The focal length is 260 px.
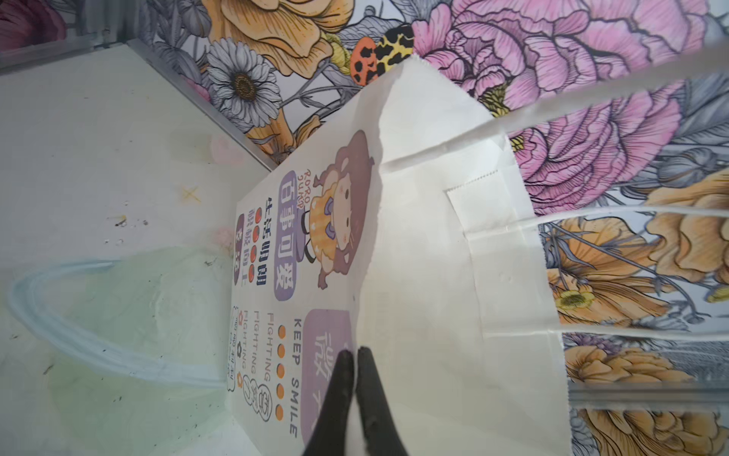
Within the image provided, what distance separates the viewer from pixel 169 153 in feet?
1.161

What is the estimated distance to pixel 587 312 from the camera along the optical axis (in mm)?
499

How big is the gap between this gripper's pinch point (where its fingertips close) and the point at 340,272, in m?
0.040

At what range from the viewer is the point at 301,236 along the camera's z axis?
15.9 cm

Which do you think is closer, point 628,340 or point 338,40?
point 338,40

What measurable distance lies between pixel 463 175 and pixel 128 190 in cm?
37.4

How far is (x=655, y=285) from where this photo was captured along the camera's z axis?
422mm

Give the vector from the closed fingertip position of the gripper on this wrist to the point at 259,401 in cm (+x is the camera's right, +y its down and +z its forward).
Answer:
(-6.9, 7.3, 9.3)

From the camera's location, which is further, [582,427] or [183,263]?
[582,427]

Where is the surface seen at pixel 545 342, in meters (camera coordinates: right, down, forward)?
(0.161, 0.098, 0.217)

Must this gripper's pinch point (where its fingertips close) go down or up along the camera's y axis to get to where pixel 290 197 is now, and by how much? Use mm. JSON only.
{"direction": "up", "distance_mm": 66}

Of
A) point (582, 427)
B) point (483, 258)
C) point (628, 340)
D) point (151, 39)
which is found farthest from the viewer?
point (582, 427)

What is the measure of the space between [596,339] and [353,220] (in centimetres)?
70.3

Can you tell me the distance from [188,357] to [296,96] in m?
0.352

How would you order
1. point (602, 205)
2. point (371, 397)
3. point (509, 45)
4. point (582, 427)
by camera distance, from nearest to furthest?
point (371, 397)
point (509, 45)
point (602, 205)
point (582, 427)

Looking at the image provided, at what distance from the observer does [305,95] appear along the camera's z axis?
39.1 cm

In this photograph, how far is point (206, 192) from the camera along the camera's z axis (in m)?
0.365

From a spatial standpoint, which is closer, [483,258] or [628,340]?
[483,258]

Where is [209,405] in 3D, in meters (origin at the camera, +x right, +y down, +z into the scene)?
(-0.156, 0.186, 0.274)

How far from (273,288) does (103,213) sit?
9.64 inches

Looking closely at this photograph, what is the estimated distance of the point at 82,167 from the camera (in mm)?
285

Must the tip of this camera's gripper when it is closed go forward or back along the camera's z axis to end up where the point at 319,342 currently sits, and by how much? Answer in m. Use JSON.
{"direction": "forward", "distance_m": 0.037}

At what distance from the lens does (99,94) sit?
32.6 centimetres

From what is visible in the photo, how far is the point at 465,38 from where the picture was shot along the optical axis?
295 millimetres

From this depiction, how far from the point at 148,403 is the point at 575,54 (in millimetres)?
552

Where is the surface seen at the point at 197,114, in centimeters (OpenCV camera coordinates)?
(-25.0, -15.5, 40.5)

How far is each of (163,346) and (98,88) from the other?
31.6 cm
